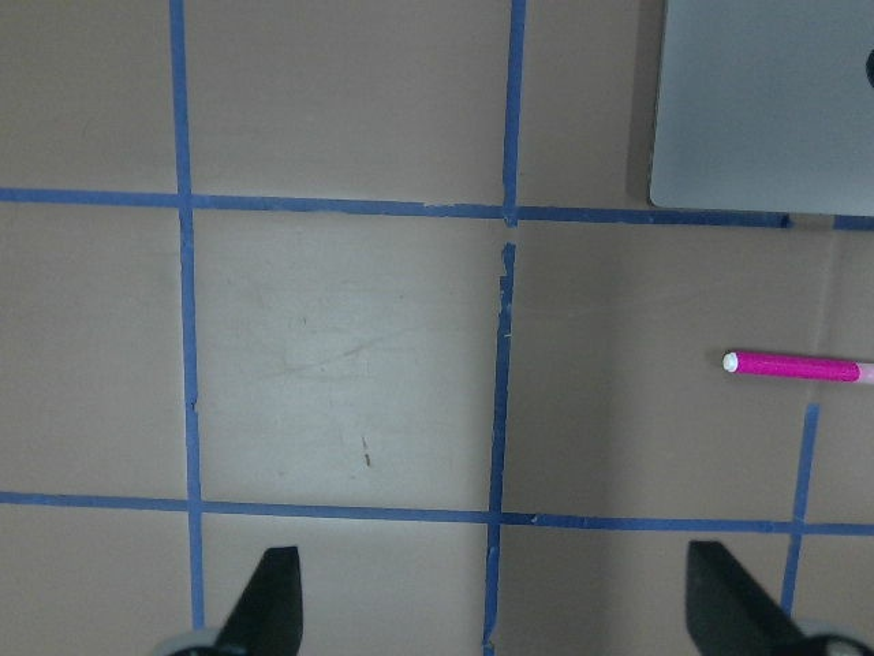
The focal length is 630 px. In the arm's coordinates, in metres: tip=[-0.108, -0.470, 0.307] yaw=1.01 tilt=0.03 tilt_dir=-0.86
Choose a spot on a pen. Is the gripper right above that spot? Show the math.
Pen: at (799, 364)
Going straight down, the gripper lands at: (464, 343)
Offset right in the picture ~ 0.250 m
Offset up in the picture ~ -0.019 m
Picture right, in the arm's axes = (cos(yaw), sin(yaw)) = (cos(1.01), sin(1.01)) = (0.532, 0.847)
Picture up, in the arm's axes = (-sin(yaw), cos(yaw)) = (-0.847, 0.532)
Move = offset right * picture right + offset up * picture up = 0.250 * (0.532, 0.847) + (-0.019) * (-0.847, 0.532) = (0.149, 0.202) m
Target = tip + move = (-0.108, -0.470) + (0.149, 0.202) = (0.041, -0.268) m
Distance to move = sqrt(0.149**2 + 0.202**2) = 0.251 m
Lined up (within 0.02 m)? 0.251 >= 0.02, so no
